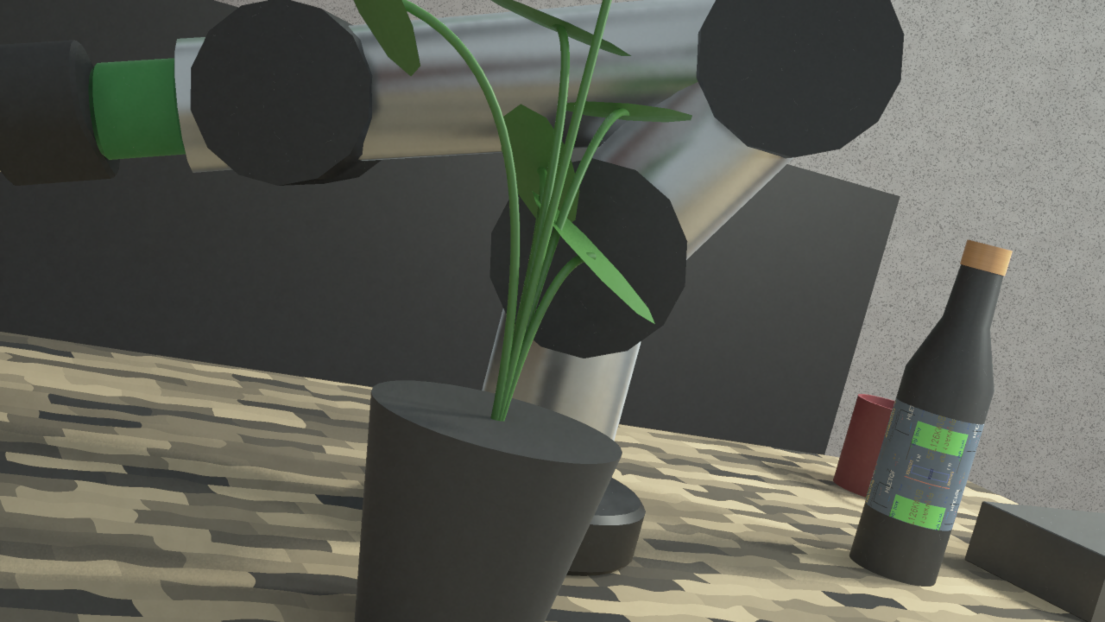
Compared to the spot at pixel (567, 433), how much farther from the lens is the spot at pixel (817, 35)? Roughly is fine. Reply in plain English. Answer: 9 cm farther.
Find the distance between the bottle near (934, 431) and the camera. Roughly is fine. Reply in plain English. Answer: Around 86 cm.
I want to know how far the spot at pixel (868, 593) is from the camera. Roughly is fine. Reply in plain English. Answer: The spot at pixel (868, 593) sits about 82 cm away.
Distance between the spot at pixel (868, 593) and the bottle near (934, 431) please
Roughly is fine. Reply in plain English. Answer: I get 12 cm.
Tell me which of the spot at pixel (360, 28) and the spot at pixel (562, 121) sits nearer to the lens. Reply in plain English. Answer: The spot at pixel (562, 121), by the look of it.
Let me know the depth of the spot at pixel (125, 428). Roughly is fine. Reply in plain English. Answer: The camera is 76 cm from the spot at pixel (125, 428).
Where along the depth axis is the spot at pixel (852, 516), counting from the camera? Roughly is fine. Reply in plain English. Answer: Somewhere near 103 cm.
